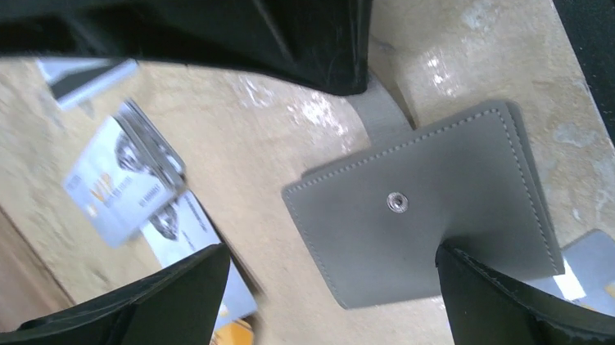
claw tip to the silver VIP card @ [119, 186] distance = 15.6 centimetres.
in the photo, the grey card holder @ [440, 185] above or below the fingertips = Above.
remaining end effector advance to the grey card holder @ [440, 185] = 1.7 centimetres.
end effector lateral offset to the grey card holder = 4.4 centimetres to the right.
